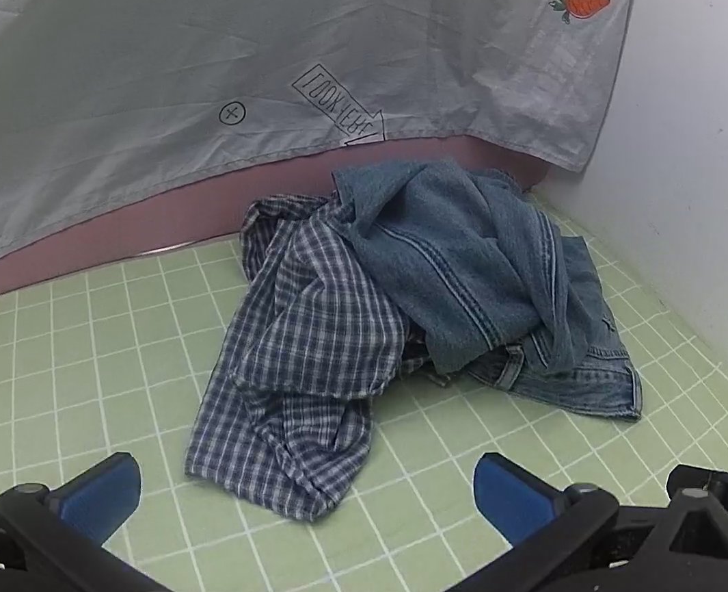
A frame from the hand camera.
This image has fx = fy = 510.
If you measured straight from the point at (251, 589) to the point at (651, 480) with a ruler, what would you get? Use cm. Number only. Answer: 31.6
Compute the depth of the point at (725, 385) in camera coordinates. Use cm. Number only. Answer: 44.2
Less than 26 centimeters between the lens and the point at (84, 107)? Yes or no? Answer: no
